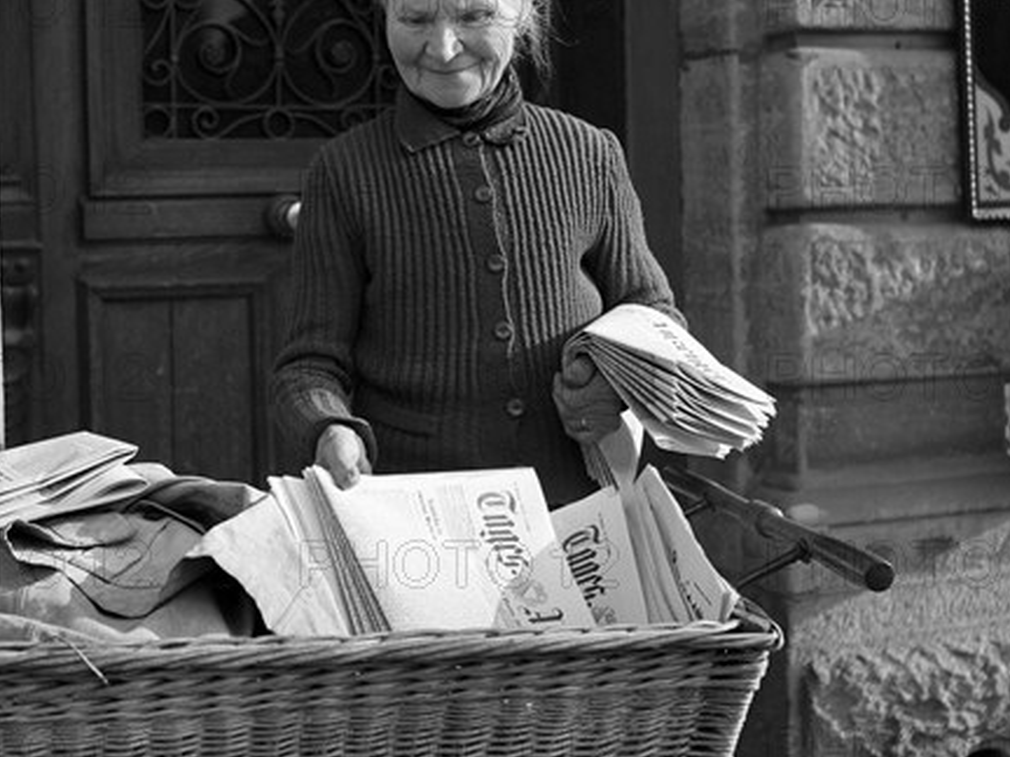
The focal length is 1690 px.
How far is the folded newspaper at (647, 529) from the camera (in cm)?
145.5
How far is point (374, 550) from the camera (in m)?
1.376
